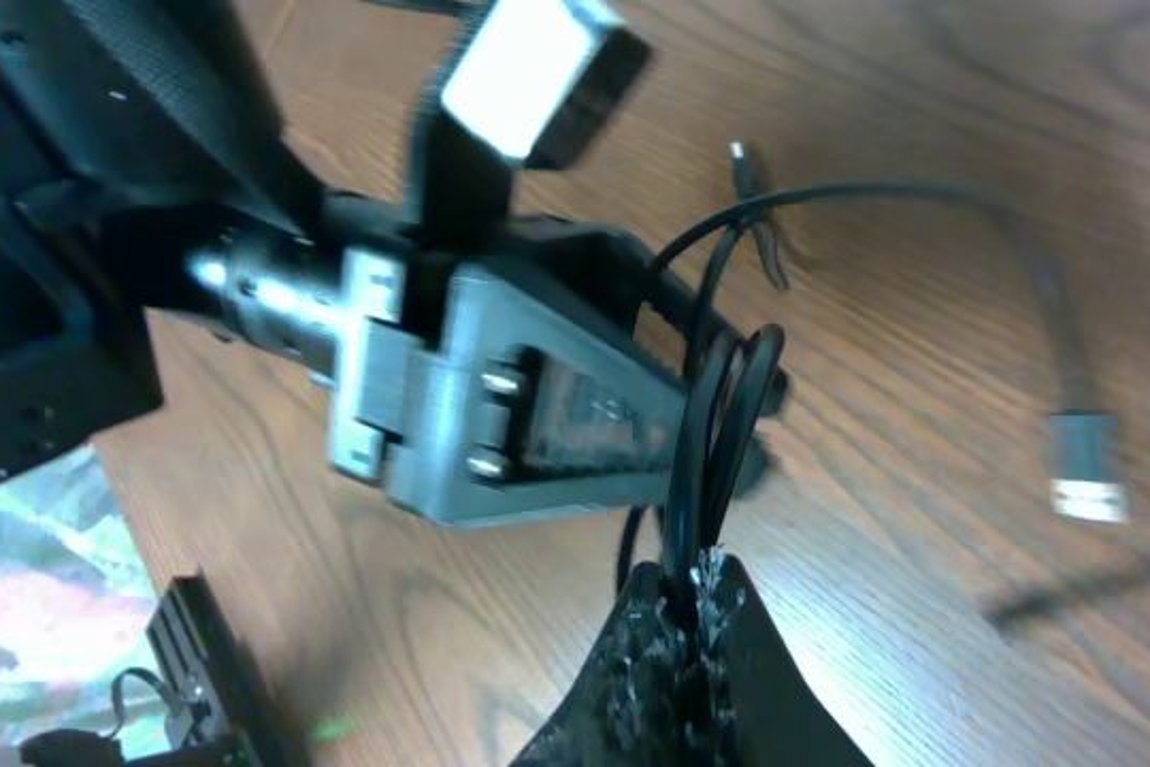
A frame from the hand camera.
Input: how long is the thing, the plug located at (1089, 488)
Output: I make the plug located at (1089, 488) about 1.7 in.
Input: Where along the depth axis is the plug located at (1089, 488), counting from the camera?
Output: The plug located at (1089, 488) sits about 10.8 in away.
